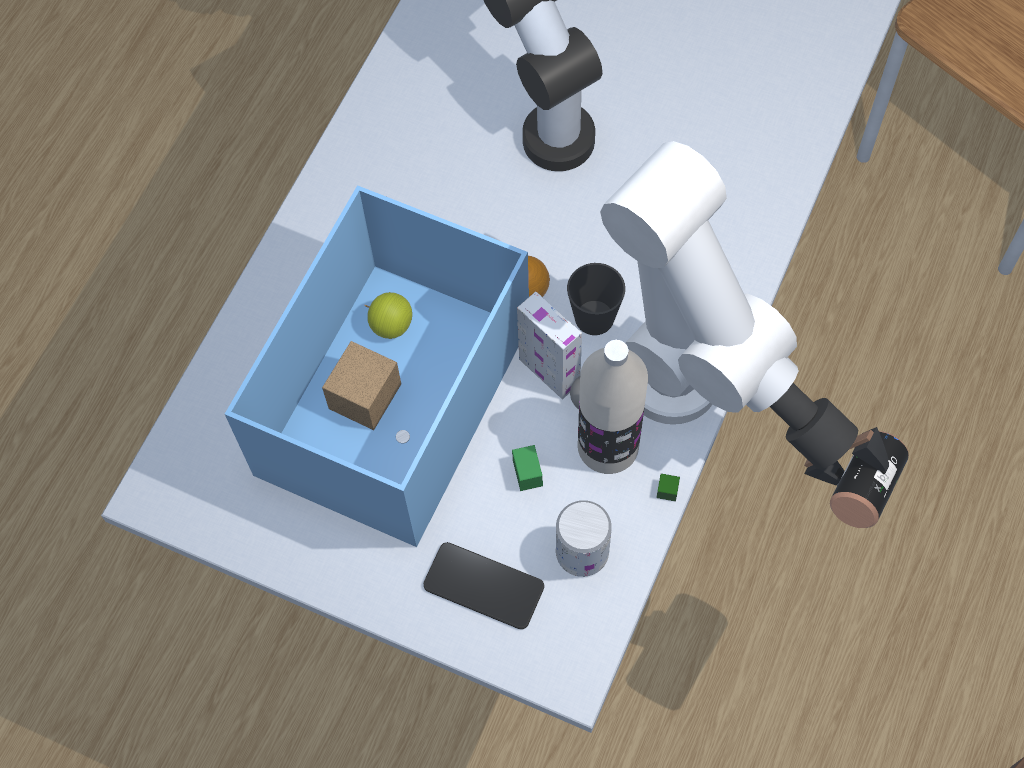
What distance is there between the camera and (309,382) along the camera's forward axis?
232.1 centimetres

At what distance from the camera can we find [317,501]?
7.334ft

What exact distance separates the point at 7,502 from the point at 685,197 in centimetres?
175.0

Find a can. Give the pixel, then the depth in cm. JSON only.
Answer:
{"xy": [868, 486], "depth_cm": 204.2}

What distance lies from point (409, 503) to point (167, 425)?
0.441 metres

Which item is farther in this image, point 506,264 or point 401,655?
point 401,655

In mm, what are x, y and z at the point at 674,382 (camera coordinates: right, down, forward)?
(220, -2, 2153)

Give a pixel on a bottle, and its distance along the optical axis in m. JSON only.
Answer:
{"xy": [611, 408], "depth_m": 2.047}

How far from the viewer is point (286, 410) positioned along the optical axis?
2272 mm

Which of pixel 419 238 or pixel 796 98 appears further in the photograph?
pixel 796 98

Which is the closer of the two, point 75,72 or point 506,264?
point 506,264

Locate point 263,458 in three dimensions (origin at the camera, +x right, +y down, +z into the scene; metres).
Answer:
(-0.339, 0.102, 2.166)

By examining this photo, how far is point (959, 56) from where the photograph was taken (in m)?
2.919

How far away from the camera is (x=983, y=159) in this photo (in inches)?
132.39

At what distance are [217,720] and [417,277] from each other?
1.018 meters

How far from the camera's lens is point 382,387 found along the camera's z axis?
2.237 metres

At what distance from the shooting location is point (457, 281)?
2.320 meters

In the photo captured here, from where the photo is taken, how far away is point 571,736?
287.3 cm

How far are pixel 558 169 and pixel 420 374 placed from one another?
40.1cm
